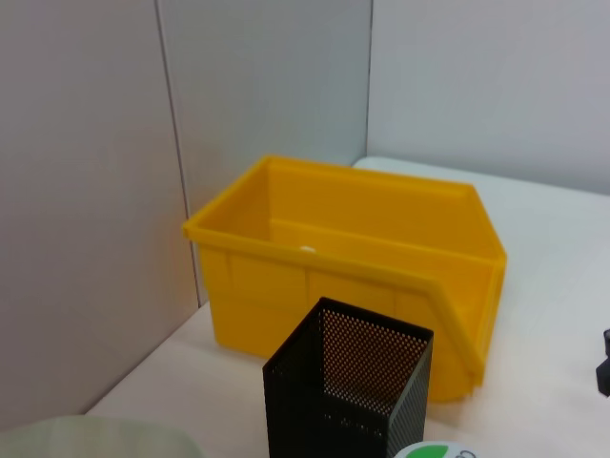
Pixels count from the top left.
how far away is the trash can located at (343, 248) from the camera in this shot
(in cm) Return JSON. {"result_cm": 52.2}
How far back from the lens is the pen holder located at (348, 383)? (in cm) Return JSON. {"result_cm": 37.8}
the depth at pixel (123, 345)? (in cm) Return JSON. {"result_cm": 44.7}
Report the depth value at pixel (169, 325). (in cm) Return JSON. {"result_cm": 49.3}
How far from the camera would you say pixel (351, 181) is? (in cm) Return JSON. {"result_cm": 48.9}
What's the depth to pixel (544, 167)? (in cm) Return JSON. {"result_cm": 75.6}
